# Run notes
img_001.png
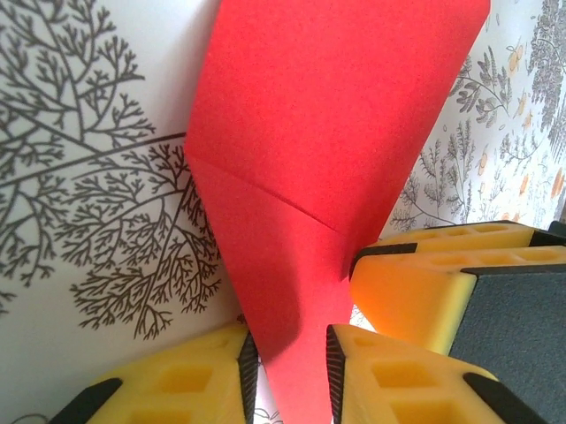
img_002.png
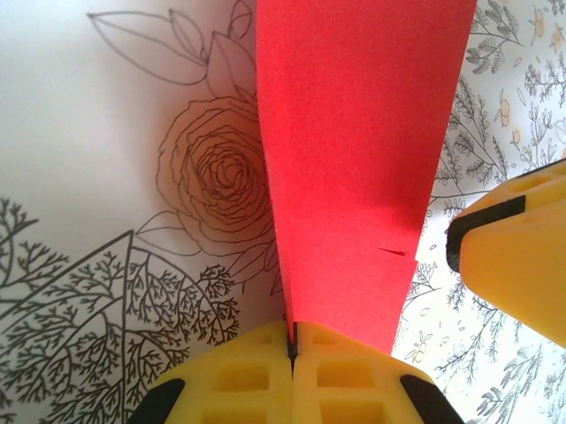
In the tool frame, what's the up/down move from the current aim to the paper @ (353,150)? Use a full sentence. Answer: In the eye-in-hand camera, the up/down gap between the gripper's aim and the paper @ (353,150) is 1.6 inches up.
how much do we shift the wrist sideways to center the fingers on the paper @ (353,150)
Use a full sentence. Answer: The horizontal offset in the image from the tool tip to the paper @ (353,150) is 0.8 inches to the right.
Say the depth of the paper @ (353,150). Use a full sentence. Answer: The camera sees the paper @ (353,150) at a depth of 4.4 inches.
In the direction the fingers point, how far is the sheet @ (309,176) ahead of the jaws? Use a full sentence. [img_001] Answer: Along the tool axis, the sheet @ (309,176) sits beyond the tool tip by 0.9 inches.
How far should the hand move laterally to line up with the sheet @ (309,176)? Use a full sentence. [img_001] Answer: With respect to the gripper tips, the lateral displacement of the sheet @ (309,176) is 0.2 inches to the right.
